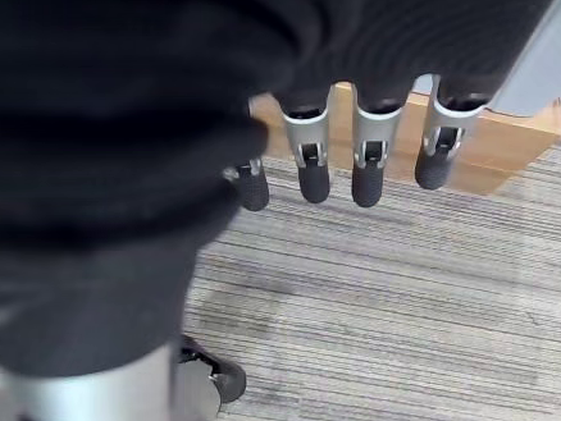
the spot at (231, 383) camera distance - 51.3 centimetres
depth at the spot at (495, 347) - 57.5 centimetres
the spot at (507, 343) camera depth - 57.8 centimetres
